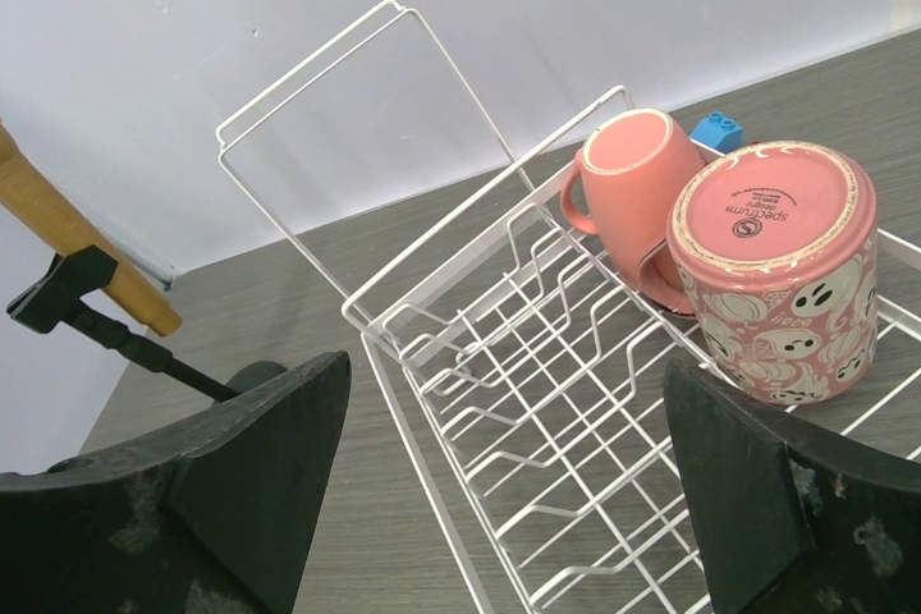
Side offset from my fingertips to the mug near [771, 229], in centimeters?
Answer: 11.3 centimeters right
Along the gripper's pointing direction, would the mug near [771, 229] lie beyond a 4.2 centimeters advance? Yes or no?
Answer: Yes
